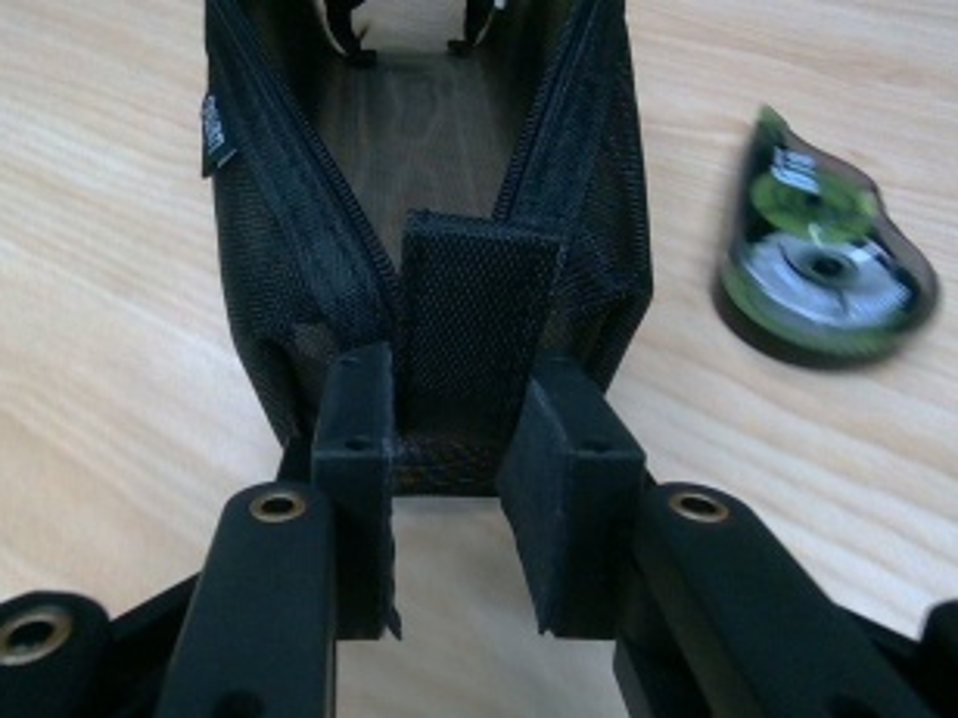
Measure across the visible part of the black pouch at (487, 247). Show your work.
Real span ≈ 6.4 cm
Edges: (222, 247), (645, 247)
Span in pixels = 645 − 222 = 423 px
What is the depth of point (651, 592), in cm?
7.1
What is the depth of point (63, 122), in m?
0.250
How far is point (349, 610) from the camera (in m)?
0.078
